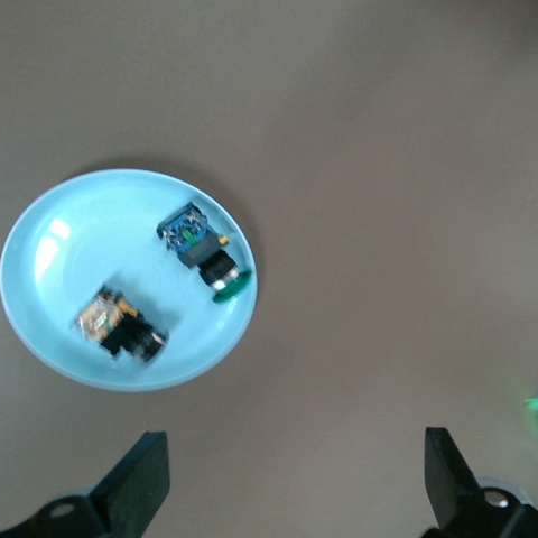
Query: Figure out the distance from the fingertips to the plate at pixel (84, 238). (Unit: millimetres) A rough figure will do. Answer in JSON.
Result: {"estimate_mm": 258}
